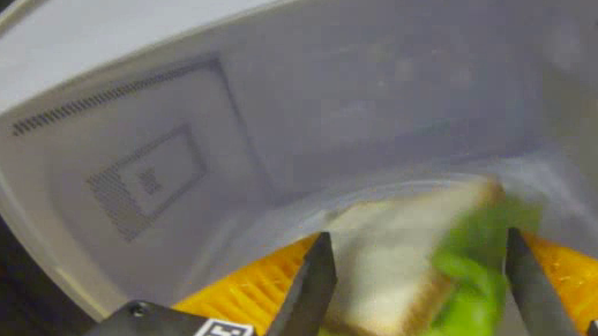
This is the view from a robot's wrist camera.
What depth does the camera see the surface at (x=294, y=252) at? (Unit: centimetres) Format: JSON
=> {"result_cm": 14.6}
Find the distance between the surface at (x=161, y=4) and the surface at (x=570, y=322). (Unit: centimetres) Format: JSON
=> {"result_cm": 12.6}
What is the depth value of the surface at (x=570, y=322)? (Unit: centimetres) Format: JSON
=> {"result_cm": 6.6}
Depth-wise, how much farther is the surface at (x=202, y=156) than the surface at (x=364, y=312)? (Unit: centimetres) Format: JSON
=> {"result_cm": 16.1}
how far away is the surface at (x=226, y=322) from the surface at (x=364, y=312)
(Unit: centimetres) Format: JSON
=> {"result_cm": 8.0}
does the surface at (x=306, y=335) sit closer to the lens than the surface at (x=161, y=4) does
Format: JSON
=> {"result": false}
